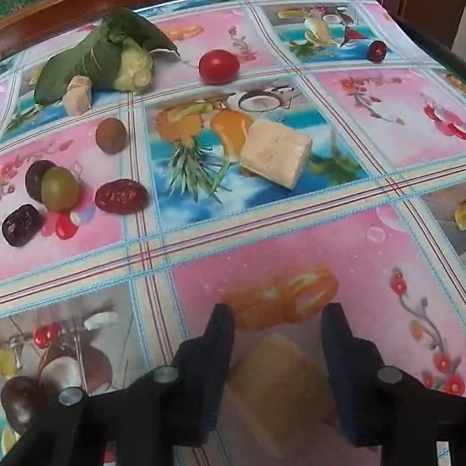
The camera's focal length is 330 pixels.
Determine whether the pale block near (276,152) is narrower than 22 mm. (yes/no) no
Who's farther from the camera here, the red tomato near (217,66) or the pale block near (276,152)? red tomato
